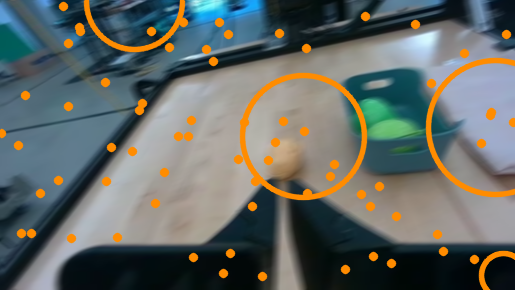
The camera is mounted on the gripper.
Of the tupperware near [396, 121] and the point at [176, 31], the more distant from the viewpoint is the point at [176, 31].
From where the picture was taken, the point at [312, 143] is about 14.7 inches away.
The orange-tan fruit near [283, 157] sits 12.4 inches from the camera.
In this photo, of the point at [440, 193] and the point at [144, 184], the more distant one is the point at [144, 184].
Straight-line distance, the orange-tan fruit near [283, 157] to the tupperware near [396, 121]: 5.3 inches.
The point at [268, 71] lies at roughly 24.5 inches from the camera.
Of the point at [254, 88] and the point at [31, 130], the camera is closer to the point at [254, 88].
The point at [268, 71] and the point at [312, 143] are 12.2 inches apart.
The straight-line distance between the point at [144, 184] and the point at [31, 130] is 147.9 inches.
